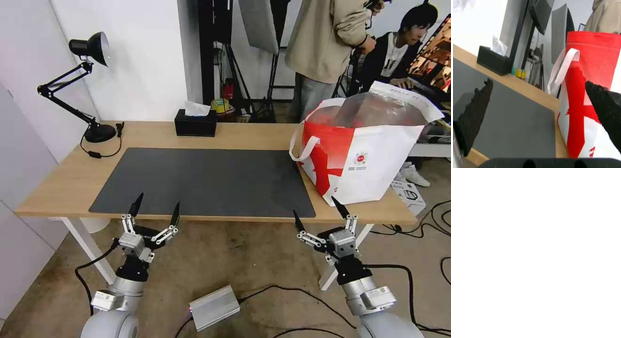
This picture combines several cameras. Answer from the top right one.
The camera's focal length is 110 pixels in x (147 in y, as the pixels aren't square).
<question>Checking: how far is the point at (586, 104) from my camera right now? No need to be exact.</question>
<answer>~29 centimetres</answer>
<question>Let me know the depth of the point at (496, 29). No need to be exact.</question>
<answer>~92 centimetres</answer>
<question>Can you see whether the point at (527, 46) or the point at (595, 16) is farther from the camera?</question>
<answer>the point at (527, 46)</answer>
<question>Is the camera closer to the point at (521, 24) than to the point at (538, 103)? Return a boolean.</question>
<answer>false</answer>
